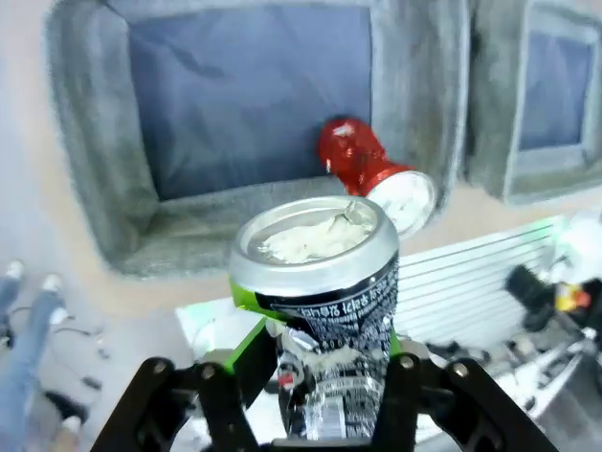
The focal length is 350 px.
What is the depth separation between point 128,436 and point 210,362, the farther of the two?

The front-to-back separation from point 128,436 back to point 210,362 is 36mm.

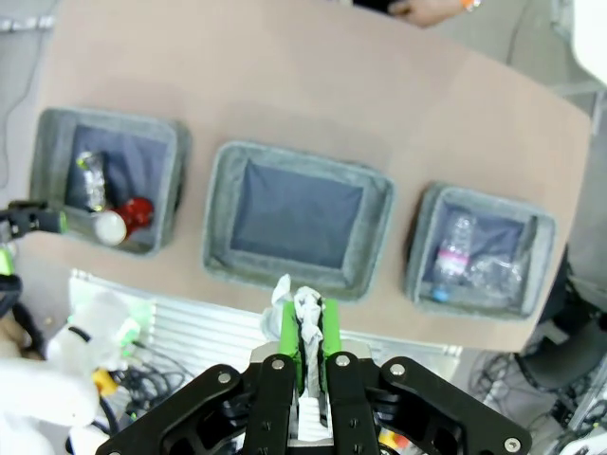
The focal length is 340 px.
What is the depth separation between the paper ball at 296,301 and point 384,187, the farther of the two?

The front-to-back separation from the paper ball at 296,301 back to point 384,187 is 419mm.

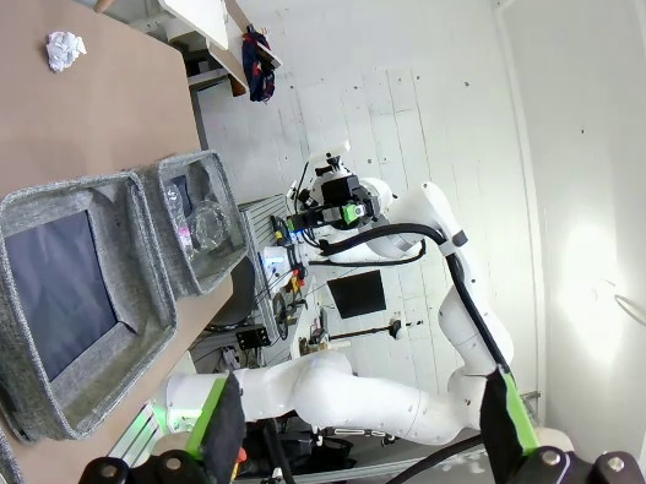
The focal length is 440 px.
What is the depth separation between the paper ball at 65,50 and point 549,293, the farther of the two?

The front-to-back separation from the paper ball at 65,50 back to point 549,293 is 2724mm.

